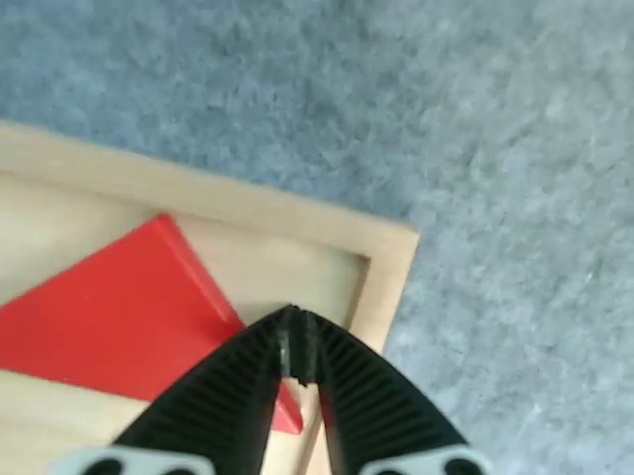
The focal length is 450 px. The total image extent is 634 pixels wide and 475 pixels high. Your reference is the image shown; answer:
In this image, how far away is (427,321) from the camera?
12.1cm

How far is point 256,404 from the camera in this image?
3.51 inches

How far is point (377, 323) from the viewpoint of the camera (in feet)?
0.373

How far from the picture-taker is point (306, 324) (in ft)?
0.363

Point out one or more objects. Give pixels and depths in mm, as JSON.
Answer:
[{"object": "tray", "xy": [249, 208], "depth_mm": 105}, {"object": "red triangle", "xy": [110, 308], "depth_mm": 111}]

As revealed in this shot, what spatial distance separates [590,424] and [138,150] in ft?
0.479

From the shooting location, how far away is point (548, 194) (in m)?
0.112

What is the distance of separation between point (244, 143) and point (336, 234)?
30 mm

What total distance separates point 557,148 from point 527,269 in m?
0.031

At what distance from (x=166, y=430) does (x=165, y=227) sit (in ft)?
0.153

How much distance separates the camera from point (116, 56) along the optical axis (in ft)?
0.326

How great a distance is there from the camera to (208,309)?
0.113 m

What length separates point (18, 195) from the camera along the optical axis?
0.106 meters

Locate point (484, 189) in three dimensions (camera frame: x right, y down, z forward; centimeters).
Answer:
(3.9, -1.2, 11.1)

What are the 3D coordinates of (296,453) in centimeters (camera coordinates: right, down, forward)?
(-0.9, 6.3, 13.0)
